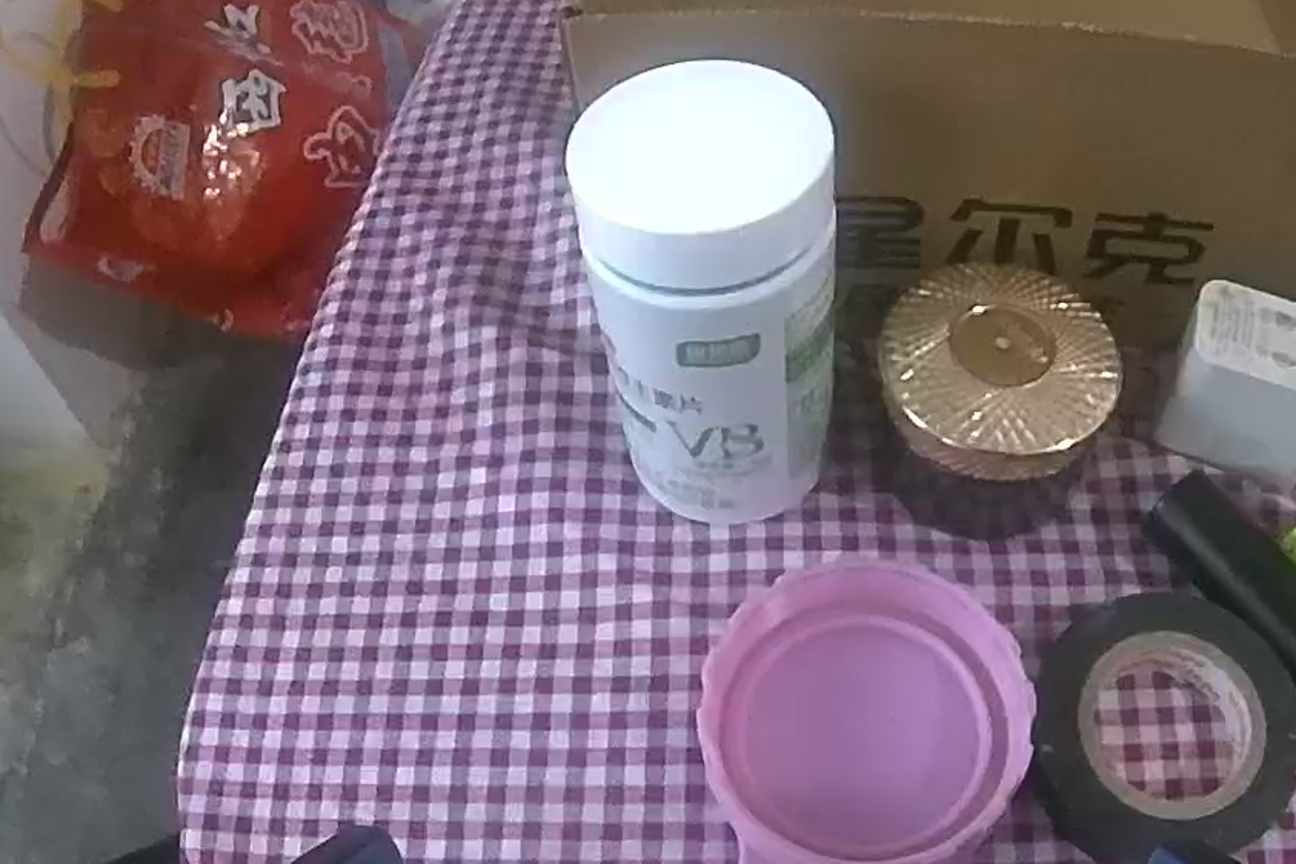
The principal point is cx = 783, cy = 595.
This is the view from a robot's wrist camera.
Express the location of the white bottle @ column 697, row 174 relative to the camera as a 3D vector in m, with the axes being x right, y down, z forward.
(-0.014, -0.068, 0.186)
Write the position of the tape roll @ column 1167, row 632 relative to the camera as x, y, z, in m, using the axes x right, y down, z forward.
(0.090, 0.013, 0.257)
